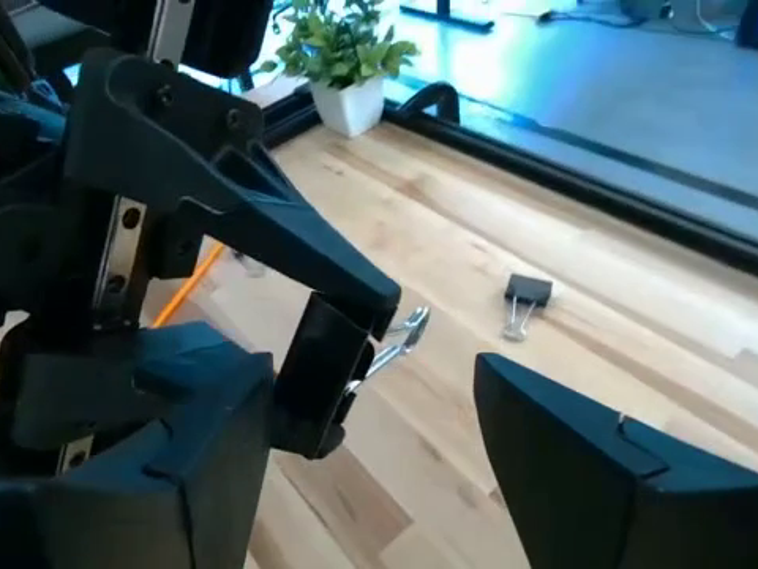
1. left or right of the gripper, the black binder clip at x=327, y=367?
left
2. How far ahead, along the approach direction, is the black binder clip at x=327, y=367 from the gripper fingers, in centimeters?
about 1.5 cm
